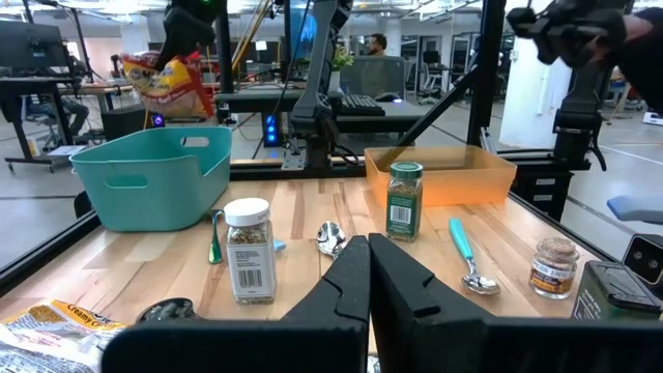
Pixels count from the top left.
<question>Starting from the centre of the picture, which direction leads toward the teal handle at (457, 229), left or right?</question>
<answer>right</answer>
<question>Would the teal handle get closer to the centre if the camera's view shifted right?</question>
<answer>yes</answer>
